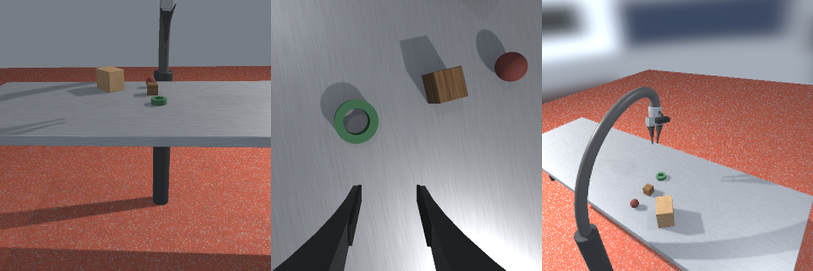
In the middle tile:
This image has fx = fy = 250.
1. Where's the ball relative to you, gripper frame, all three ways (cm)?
Shift 15.7 cm to the right, 6.8 cm up and 21.7 cm forward.
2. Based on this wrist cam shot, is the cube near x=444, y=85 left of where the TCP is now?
No.
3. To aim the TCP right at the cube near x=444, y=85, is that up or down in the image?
Up, in its own frame.
